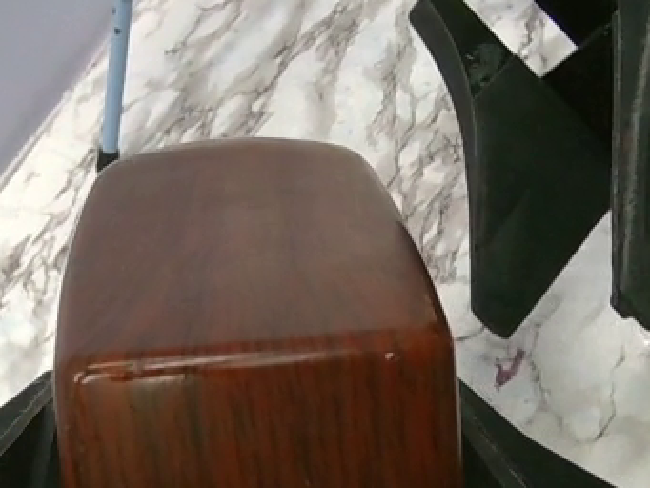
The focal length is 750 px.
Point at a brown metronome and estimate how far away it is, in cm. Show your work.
Pixel: (258, 408)
Opposite edges: (62, 452), (457, 417)
Apparent size = √((457 - 62)² + (452 - 417)²) = 397 px
Physical size ≈ 5.3 cm
Distance = focal length × physical size / apparent size = 750 × 5.3 / 397 = 10.0 cm
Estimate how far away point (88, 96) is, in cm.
70.2
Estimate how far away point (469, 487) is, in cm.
10.7
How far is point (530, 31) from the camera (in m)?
0.522
